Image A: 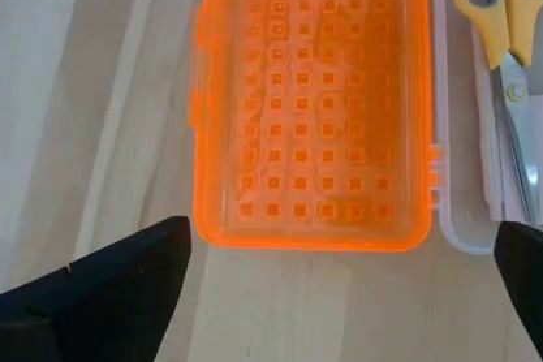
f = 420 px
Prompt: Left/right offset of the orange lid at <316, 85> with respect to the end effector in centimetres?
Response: 0.4 cm to the left

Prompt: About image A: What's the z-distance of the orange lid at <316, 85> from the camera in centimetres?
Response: 27.7 cm

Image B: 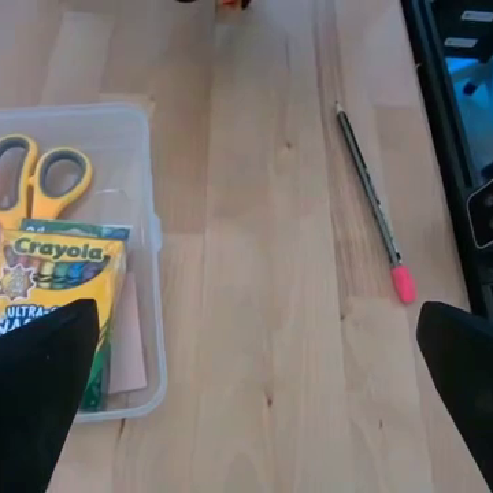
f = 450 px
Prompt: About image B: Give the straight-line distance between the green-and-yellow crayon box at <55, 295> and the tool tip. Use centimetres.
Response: 17.3 cm

